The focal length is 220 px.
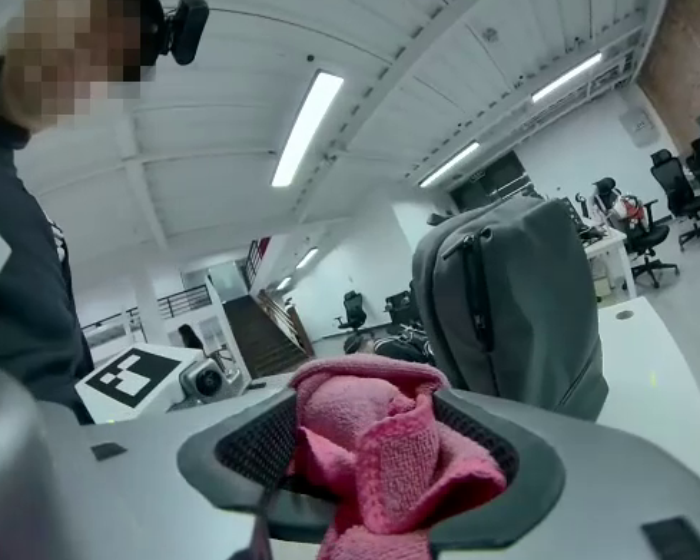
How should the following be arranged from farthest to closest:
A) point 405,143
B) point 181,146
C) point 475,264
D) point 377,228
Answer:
point 377,228, point 405,143, point 181,146, point 475,264

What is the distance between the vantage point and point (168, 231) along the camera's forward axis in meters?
2.464

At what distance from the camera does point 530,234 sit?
0.180 metres

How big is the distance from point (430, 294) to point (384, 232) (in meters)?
3.816

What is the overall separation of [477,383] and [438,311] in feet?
0.307

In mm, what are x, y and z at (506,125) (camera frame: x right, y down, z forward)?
(2699, -2761, 2795)

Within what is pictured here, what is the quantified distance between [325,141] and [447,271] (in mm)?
2685

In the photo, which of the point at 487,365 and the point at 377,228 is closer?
the point at 487,365

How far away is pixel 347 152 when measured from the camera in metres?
2.330

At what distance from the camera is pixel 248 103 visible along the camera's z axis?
1.440 m

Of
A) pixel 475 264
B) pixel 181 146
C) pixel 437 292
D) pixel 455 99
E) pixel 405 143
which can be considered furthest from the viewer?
pixel 405 143

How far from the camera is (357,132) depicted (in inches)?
81.69

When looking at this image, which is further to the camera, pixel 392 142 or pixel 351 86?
pixel 392 142

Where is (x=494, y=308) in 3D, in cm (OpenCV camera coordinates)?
(13.5, 2.7, 17.6)

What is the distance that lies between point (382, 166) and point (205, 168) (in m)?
2.614

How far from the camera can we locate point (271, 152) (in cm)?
213.4

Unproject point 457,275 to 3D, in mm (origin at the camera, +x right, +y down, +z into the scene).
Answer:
(102, -4, 191)

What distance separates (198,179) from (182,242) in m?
1.132

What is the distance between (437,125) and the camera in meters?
2.658

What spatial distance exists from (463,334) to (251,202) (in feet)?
10.789

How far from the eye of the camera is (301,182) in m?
2.938

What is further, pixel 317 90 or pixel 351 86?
pixel 351 86

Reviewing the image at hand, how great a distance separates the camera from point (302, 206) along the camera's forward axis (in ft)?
11.104
